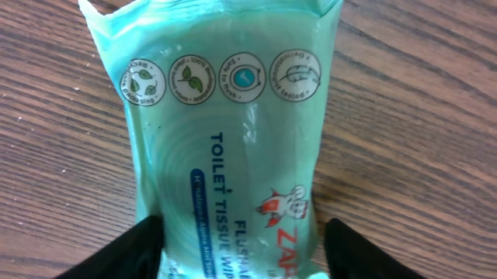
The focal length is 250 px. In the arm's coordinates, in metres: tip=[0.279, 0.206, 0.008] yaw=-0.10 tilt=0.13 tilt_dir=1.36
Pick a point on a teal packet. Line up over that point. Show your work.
Teal packet: pixel (218, 63)
Where the gripper would land: (245, 230)
Offset right in the image ≈ -0.009 m
Offset up in the image ≈ 0.060 m
Image right, in the arm's axes = (cos(yaw), sin(yaw)) = (cos(-0.10), sin(-0.10)) = (0.995, -0.100)
Image up, in the arm's axes = (-sin(yaw), cos(yaw)) = (0.100, 0.995)
Move = offset right · image right + offset up · image up = -0.009 · (0.995, -0.100) + 0.060 · (0.100, 0.995) = (-0.003, 0.061) m
Target = tip + move = (0.279, 0.206) + (-0.003, 0.061) = (0.276, 0.267) m
Length of the move = √((-0.003)² + 0.061²) = 0.061 m
Already lined up (within 0.02 m)? 0.061 ≥ 0.02, so no
